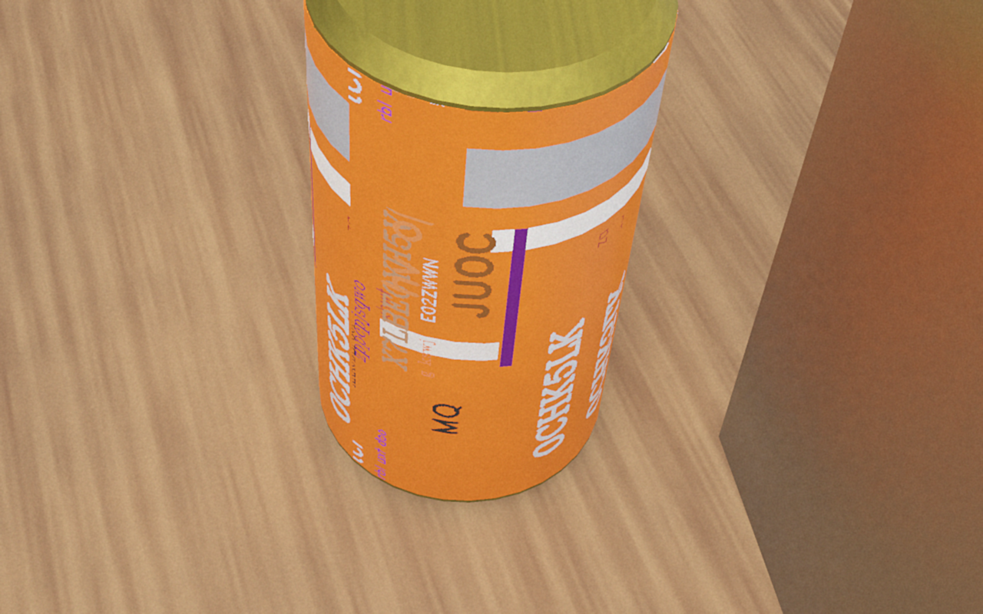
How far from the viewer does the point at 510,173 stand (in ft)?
0.80

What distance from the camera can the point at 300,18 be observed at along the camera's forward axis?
43.3 cm

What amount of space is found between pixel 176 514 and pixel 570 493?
88mm

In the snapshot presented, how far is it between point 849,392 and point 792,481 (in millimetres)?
38

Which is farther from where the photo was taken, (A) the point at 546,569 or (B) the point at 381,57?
(A) the point at 546,569

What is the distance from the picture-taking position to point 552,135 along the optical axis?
0.24 m

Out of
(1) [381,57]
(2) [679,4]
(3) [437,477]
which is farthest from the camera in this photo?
(2) [679,4]

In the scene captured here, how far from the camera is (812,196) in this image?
269 millimetres

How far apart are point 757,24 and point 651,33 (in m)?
0.21

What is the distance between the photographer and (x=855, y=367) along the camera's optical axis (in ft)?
0.85

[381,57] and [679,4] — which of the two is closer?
[381,57]

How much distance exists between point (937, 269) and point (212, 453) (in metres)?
0.17

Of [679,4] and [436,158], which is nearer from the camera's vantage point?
[436,158]

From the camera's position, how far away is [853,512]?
265mm

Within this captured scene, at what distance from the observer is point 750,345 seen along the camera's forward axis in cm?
31.0

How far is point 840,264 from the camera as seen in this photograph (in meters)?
0.26

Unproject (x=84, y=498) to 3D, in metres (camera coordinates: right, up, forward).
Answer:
(-0.090, -0.042, 0.316)

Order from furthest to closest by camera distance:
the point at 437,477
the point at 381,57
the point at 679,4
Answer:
the point at 679,4
the point at 437,477
the point at 381,57

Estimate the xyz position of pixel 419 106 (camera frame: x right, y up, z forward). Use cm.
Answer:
(-1.2, 3.3, 23.4)

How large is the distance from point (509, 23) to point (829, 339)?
85mm

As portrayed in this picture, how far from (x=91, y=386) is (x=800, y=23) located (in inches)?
9.62

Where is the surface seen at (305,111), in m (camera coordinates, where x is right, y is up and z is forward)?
(-0.052, 0.055, 0.405)

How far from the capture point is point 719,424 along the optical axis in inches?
13.42
